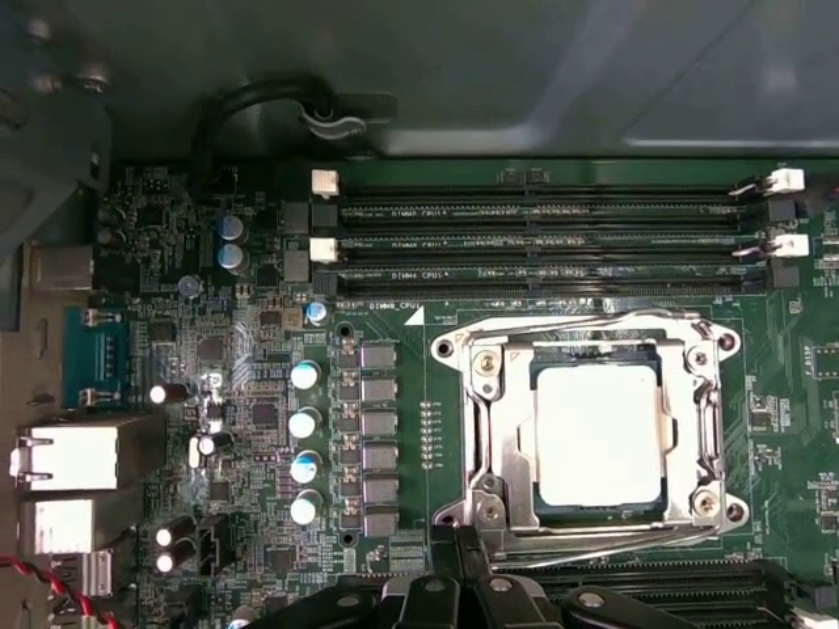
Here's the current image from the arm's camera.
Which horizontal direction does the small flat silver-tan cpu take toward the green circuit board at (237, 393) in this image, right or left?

left

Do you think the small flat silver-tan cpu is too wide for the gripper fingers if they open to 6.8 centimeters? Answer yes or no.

no

